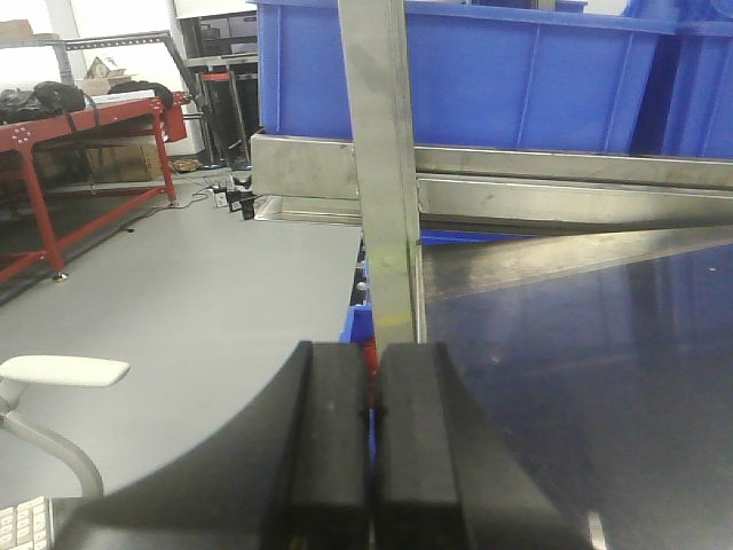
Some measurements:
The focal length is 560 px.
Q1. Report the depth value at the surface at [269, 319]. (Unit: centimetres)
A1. 229.6

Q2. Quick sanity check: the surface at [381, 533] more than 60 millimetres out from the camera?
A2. yes

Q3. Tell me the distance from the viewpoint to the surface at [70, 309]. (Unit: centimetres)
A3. 262.7

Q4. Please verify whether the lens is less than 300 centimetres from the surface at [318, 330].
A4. yes

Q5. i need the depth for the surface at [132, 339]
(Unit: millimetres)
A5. 2273

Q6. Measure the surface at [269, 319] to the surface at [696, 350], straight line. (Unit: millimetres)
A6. 2005

